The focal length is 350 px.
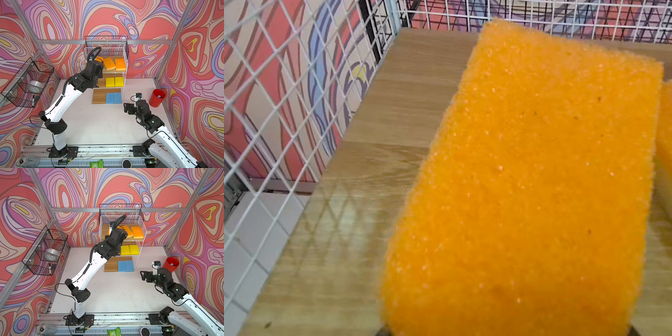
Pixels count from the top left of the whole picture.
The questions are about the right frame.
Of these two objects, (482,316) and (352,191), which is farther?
(352,191)

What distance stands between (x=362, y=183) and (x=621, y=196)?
0.330 ft

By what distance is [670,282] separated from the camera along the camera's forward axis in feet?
0.353

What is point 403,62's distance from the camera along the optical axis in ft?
0.655

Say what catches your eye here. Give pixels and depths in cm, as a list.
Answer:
- rectangular orange sponge [521,186]: 9.1 cm

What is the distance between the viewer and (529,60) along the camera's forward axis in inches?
4.52

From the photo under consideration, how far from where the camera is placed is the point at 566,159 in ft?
0.308

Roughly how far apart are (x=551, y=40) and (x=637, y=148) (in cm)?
5.0

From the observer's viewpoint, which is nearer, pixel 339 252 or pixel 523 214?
pixel 523 214

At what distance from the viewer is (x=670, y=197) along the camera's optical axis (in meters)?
0.116

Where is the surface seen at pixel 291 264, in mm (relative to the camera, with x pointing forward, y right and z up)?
(130, -51, -29)

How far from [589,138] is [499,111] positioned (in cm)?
2.8

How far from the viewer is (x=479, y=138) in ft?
0.327

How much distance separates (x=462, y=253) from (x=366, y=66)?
1.550ft

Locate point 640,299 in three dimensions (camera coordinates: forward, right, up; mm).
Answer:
(106, 62, -40)

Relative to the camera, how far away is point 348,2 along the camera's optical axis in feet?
1.474

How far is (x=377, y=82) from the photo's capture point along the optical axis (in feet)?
0.622

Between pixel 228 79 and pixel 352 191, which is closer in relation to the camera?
pixel 352 191
